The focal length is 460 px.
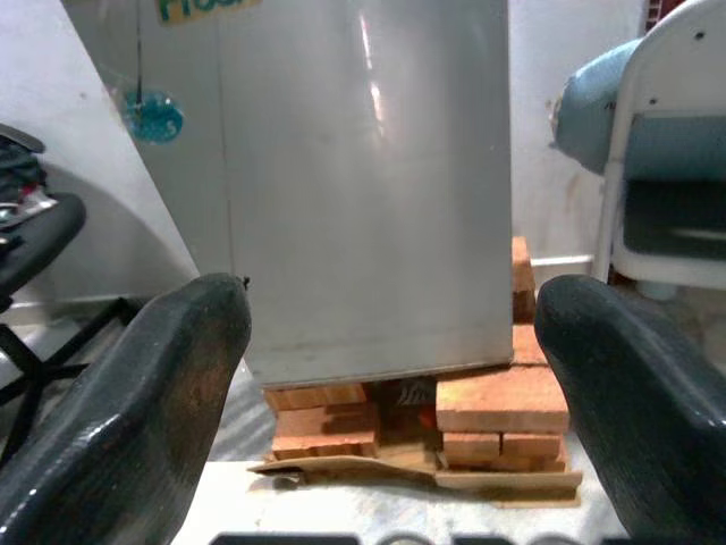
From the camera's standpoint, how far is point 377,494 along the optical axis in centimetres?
86.5

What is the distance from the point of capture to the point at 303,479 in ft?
3.015

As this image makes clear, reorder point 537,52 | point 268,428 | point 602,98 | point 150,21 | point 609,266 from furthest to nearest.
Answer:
point 268,428 > point 537,52 > point 609,266 > point 602,98 > point 150,21

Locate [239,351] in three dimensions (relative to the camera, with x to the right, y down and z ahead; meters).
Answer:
(-0.027, 0.016, 0.098)

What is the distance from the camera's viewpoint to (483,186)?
0.598m

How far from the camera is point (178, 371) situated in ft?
0.218

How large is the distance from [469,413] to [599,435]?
72.5cm

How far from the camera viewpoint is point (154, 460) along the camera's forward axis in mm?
62

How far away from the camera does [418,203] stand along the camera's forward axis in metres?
0.617

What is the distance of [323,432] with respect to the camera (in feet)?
3.003

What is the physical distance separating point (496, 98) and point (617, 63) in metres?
0.185

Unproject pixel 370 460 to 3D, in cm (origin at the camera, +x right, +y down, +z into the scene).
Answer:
(0.7, 34.4, 84.9)

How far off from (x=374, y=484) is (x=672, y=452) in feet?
2.965

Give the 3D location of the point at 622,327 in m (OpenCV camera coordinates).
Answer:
(0.041, 0.009, 0.073)

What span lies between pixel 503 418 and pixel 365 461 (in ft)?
0.892

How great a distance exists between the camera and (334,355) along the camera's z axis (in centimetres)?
81.6

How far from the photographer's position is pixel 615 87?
0.571m

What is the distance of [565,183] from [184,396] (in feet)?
3.529

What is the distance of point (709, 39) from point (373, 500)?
844mm

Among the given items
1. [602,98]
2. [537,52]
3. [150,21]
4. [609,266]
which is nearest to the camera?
[150,21]

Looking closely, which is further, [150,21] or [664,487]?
[150,21]

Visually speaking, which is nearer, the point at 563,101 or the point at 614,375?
the point at 614,375
